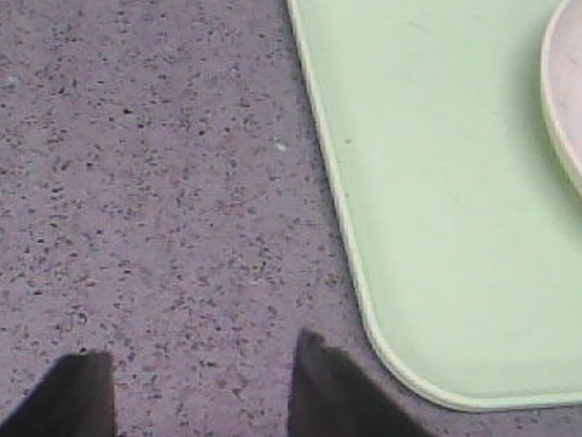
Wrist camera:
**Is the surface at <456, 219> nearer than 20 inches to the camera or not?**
Yes.

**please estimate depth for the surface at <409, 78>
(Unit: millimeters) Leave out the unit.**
375

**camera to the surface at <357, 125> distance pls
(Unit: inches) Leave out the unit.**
14.0

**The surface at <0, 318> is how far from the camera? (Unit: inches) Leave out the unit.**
11.0

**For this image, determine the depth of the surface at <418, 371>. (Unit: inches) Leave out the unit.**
11.5

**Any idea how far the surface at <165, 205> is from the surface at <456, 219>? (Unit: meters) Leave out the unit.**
0.112

